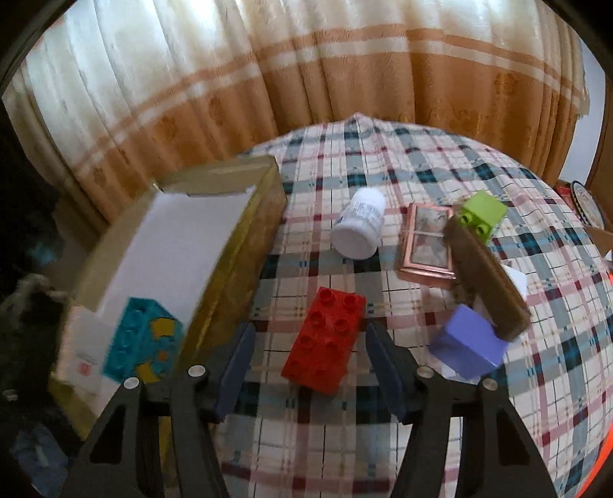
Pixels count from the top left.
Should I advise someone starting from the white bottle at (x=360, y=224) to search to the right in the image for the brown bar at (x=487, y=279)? yes
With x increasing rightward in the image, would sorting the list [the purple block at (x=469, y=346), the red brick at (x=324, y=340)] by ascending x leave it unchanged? no
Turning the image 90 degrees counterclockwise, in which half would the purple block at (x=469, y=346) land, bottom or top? top
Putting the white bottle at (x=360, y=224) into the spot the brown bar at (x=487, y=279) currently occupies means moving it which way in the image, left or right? right
